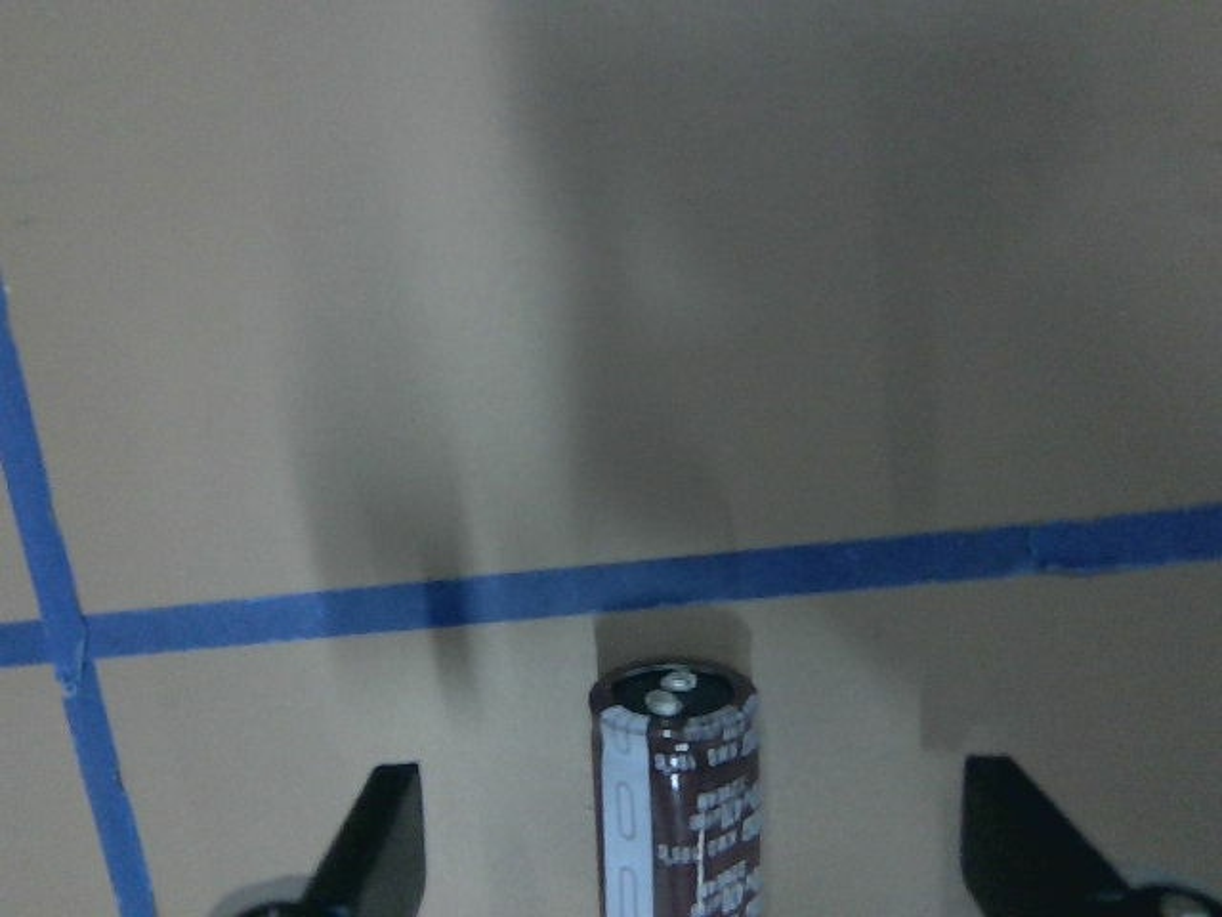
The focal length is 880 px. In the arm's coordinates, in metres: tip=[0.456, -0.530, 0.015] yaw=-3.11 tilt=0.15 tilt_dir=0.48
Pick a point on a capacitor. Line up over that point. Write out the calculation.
Capacitor: pixel (676, 734)
Spot straight below the gripper: (684, 778)
Error right in the image ~ -0.001 m
Error up in the image ~ 0.015 m
Image right, in the arm's axes = (cos(yaw), sin(yaw)) = (cos(-3.11), sin(-3.11)) = (-1.000, -0.032)
Image up, in the arm's axes = (-sin(yaw), cos(yaw)) = (0.032, -1.000)
Move = error right * image right + error up * image up = -0.001 * (-1.000, -0.032) + 0.015 * (0.032, -1.000) = (0.001, -0.015) m
New position = tip + move = (0.456, -0.530) + (0.001, -0.015) = (0.457, -0.545) m
Length of the move = sqrt(0.001**2 + (-0.015)**2) = 0.015 m
Lined up before the move (within 0.02 m)? 0.015 < 0.02, so yes
